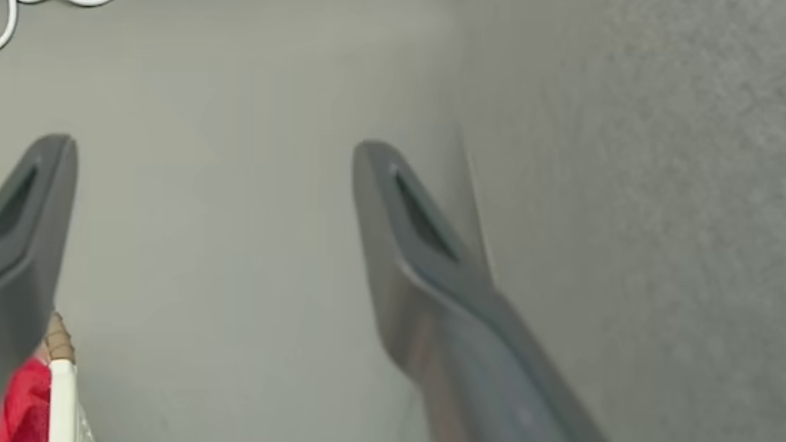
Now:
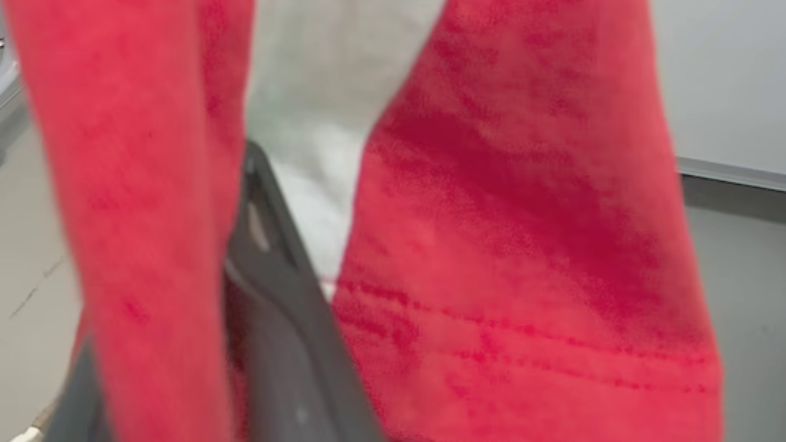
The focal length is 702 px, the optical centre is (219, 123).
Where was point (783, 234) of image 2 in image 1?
out of view
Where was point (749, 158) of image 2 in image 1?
out of view
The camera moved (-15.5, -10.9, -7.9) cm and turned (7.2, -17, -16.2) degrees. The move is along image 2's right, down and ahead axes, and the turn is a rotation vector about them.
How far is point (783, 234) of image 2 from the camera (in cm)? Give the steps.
Match in image 1: out of view, so can't triangulate
Estimated depth ~ 68.6 cm
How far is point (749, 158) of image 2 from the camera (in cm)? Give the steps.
Match in image 1: out of view, so can't triangulate
Estimated depth ~ 65.1 cm
